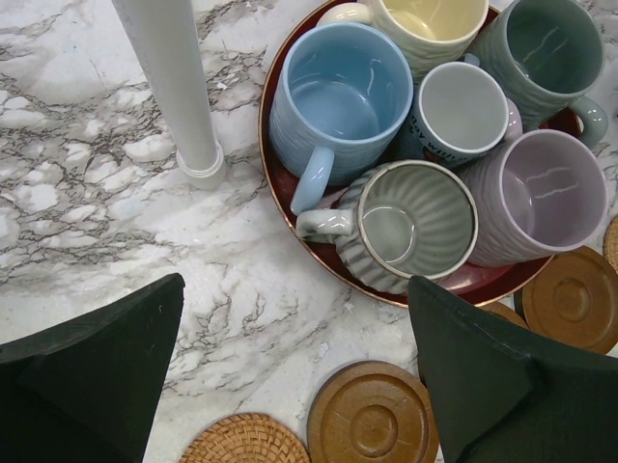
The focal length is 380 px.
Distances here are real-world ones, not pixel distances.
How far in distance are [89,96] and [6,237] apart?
13.1 centimetres

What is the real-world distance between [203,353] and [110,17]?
11.82 inches

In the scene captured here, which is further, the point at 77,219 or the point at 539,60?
the point at 539,60

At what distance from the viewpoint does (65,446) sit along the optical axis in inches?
3.09

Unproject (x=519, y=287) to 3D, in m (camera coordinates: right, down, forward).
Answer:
(0.177, 0.045, 0.322)

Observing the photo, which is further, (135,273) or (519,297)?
(519,297)

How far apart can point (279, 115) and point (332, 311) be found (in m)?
0.163

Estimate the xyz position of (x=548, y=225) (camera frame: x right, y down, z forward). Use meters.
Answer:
(0.192, -0.009, 0.305)

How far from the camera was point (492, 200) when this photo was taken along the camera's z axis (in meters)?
0.266

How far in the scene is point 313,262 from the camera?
12.77 inches

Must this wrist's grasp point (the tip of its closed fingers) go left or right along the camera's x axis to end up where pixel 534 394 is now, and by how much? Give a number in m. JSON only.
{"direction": "right", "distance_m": 0.045}

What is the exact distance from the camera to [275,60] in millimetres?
313

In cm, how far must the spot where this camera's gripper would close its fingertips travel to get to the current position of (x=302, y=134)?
13.9

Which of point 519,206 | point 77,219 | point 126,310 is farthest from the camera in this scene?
point 519,206

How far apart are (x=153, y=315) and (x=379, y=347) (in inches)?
9.43

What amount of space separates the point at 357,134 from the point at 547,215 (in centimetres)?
17.2

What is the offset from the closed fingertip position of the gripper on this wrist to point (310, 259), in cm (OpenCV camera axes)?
(0.5, 0.2, 17.5)

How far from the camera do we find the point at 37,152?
0.302 meters

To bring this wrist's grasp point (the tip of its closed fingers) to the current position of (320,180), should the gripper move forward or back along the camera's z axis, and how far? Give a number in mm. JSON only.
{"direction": "forward", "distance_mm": 105}

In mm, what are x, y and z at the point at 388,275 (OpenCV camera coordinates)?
(52, 27, 257)

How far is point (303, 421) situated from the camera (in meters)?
0.304

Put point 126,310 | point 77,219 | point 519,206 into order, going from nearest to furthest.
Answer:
1. point 126,310
2. point 77,219
3. point 519,206

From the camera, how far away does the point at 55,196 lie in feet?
0.982

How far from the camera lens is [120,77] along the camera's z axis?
0.322 meters

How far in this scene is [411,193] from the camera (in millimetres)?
308

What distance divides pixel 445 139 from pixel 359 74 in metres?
0.099

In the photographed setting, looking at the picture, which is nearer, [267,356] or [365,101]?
[267,356]
